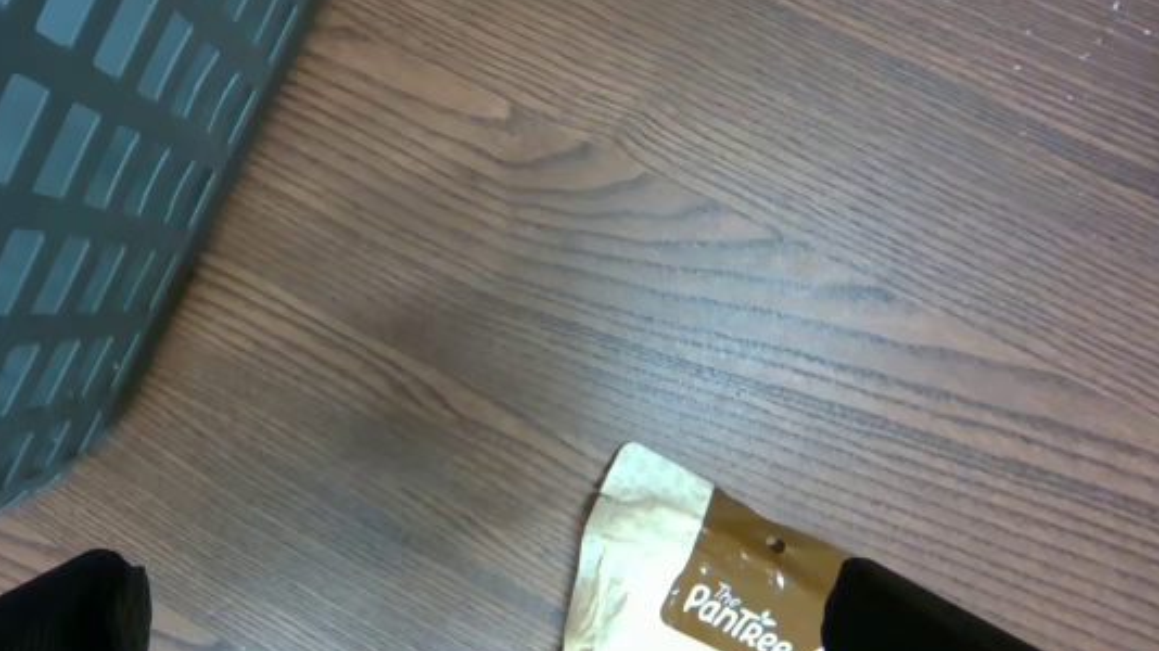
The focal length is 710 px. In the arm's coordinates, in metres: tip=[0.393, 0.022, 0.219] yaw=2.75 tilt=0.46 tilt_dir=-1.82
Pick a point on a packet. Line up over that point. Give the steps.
Packet: pixel (704, 582)
Going straight down, the gripper lands at: (505, 421)
Offset right in the image: about 0.083 m
Offset up in the image: about -0.063 m
Image right, in the arm's axes = (cos(yaw), sin(yaw)) = (cos(2.75), sin(2.75)) = (-0.924, 0.382)
Image up, in the arm's axes = (-sin(yaw), cos(yaw)) = (-0.382, -0.924)
Move = offset right * image right + offset up * image up = 0.083 * (-0.924, 0.382) + (-0.063) * (-0.382, -0.924) = (-0.053, 0.090) m
Goal = tip + move = (0.393, 0.022) + (-0.053, 0.090) = (0.340, 0.112) m
Length of the move = sqrt((-0.053)^2 + 0.090^2) = 0.104 m
Lined up before the move (within 0.02 m)? 0.104 >= 0.02, so no
